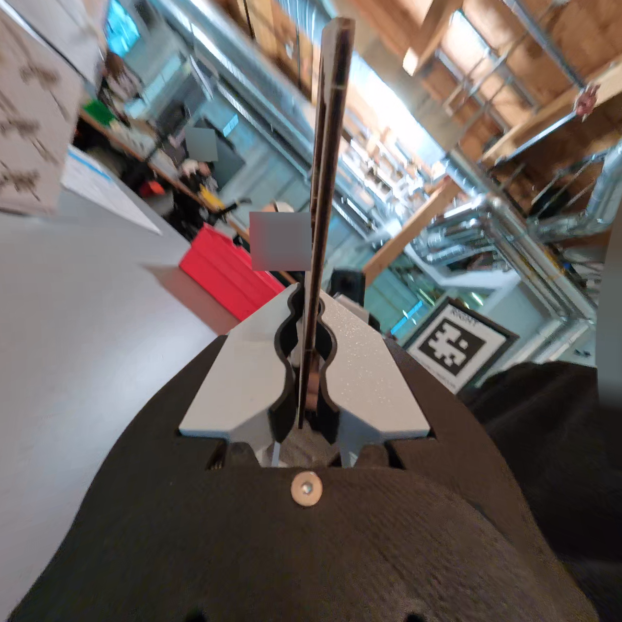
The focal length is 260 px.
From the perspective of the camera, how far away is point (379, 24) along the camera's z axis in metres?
2.749

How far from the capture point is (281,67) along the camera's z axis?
4.590m

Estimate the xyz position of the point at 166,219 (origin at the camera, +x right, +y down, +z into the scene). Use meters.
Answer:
(-2.014, -1.282, 3.641)

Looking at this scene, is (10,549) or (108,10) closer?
(10,549)

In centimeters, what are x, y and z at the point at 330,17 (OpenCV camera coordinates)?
(16.7, -253.2, 225.5)

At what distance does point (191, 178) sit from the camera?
344.7cm

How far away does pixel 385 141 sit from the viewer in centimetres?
408.5

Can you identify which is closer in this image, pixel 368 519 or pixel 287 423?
pixel 368 519

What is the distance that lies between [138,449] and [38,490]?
12.6cm

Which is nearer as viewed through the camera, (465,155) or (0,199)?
(0,199)

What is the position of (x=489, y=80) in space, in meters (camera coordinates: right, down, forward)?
(1.706, -2.200, 2.488)

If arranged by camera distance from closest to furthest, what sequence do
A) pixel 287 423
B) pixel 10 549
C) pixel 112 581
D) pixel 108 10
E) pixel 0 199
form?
pixel 112 581 < pixel 287 423 < pixel 10 549 < pixel 0 199 < pixel 108 10

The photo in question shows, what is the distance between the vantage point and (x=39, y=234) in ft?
0.928

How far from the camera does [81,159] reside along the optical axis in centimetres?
62.4

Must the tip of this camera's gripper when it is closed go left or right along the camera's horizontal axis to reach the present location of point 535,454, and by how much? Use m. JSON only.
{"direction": "right", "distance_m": 0.232}

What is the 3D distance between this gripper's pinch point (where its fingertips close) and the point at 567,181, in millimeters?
3844

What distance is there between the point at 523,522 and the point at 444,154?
3077mm

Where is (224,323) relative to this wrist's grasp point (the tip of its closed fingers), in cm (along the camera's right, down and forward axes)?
(-16.0, 3.8, 33.2)

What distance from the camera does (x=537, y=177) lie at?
9.416ft

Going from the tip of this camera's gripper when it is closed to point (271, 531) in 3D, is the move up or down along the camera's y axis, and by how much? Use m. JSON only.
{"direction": "down", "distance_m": 0.052}

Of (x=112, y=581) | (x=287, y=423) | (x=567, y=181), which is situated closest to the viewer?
(x=112, y=581)

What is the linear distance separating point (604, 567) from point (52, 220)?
2.026 ft

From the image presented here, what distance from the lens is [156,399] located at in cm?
7.1

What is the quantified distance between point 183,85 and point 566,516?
5.373 feet

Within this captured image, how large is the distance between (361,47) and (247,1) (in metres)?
2.850

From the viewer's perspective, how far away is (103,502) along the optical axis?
5.1cm

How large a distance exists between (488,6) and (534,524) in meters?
3.495
